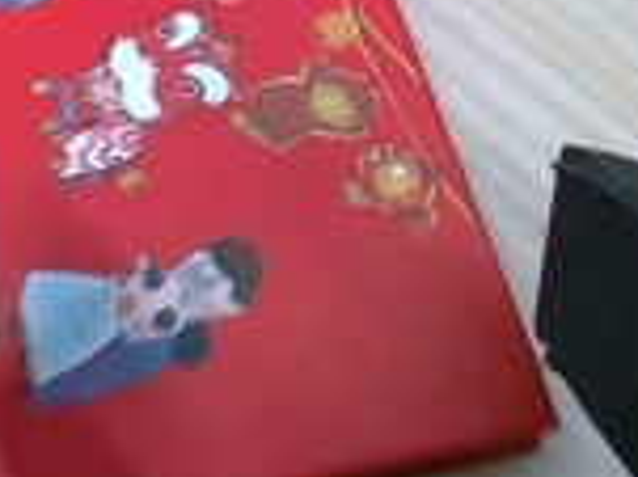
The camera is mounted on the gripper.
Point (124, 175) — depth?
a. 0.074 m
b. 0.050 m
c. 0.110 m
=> c. 0.110 m
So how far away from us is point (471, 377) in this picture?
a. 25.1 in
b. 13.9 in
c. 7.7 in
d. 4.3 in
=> d. 4.3 in
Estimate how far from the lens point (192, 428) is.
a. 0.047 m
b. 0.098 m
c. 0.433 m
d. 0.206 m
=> b. 0.098 m
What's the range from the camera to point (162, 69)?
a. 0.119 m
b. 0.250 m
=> a. 0.119 m
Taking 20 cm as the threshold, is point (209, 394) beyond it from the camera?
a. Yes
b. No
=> b. No
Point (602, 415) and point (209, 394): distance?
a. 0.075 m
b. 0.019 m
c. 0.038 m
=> c. 0.038 m
